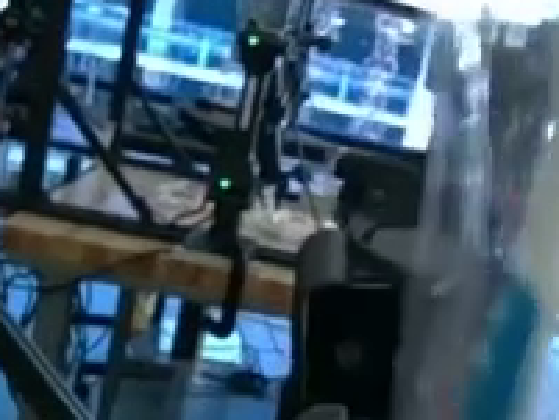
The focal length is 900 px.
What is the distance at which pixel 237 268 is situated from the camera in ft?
5.070

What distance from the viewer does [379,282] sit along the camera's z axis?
0.239 m

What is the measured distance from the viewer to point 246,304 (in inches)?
60.56

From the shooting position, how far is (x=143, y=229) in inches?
66.22

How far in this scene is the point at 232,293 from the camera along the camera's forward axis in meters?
1.534
